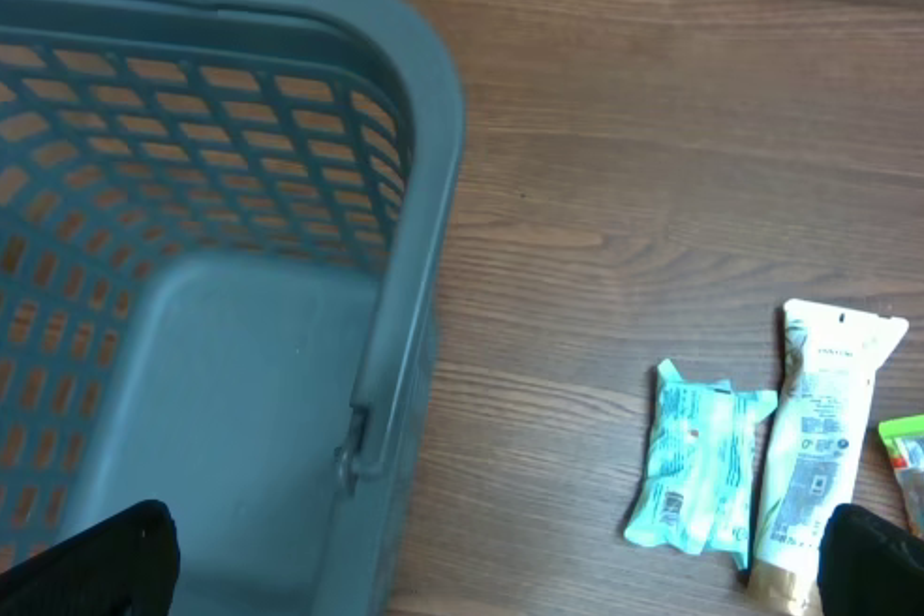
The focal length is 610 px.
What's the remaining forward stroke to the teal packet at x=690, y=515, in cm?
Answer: The gripper's remaining advance to be level with the teal packet at x=690, y=515 is 23.2 centimetres.
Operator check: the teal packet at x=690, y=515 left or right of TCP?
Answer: To grasp the teal packet at x=690, y=515, the jaws have to slide right.
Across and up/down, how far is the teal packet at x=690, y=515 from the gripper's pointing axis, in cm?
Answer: The sideways and vertical offset from the gripper's axis to the teal packet at x=690, y=515 is 13.1 centimetres to the right and 21.8 centimetres down.
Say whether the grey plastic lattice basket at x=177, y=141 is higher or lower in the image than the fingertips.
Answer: In the image, the grey plastic lattice basket at x=177, y=141 appears higher than the fingertips.
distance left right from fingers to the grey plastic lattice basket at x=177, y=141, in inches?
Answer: In the left-right direction, the grey plastic lattice basket at x=177, y=141 is displaced from the claw by 6.6 inches to the left.
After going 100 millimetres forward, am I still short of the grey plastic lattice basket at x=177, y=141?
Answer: Yes.
